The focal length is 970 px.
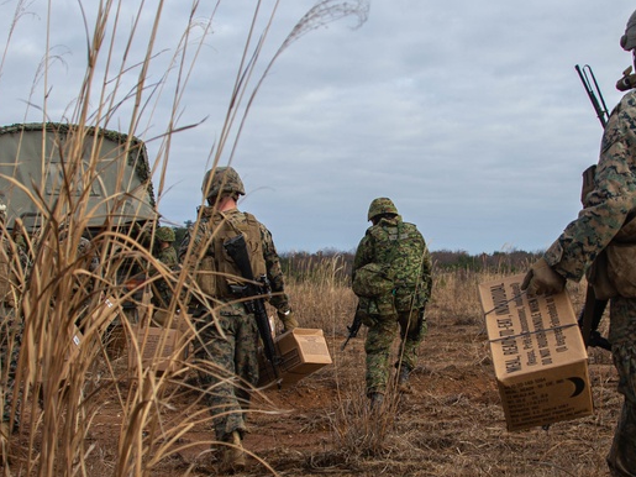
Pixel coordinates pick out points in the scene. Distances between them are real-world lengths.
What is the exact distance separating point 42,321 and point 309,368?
4248mm

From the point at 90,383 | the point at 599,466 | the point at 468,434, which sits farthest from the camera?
the point at 468,434

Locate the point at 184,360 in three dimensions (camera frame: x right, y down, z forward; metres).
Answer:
(-0.26, 0.24, 1.97)

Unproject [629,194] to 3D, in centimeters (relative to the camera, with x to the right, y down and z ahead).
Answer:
(106, -15, 323)

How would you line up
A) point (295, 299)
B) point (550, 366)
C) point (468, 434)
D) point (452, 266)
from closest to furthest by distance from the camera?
point (550, 366) → point (468, 434) → point (295, 299) → point (452, 266)

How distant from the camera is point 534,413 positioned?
322 centimetres

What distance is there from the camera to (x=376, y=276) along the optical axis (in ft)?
26.3

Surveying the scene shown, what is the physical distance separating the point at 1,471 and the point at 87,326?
1.06 ft

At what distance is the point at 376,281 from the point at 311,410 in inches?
46.9

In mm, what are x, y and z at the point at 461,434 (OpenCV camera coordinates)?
(902, 1237, 6042)

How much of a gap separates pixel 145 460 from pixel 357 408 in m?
4.09

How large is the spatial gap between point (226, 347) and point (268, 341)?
38cm

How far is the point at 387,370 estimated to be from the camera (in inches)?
311

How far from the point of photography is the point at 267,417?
7.83 meters

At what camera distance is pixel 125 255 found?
6.04 feet

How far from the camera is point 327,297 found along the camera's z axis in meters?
13.2

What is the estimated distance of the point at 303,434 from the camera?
273 inches

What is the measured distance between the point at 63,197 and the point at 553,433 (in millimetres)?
4551

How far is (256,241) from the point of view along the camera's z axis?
251 inches

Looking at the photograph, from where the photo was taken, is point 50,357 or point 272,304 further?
point 272,304

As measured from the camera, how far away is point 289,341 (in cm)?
600

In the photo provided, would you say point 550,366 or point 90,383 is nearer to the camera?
point 90,383

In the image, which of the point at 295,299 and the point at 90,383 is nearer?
the point at 90,383
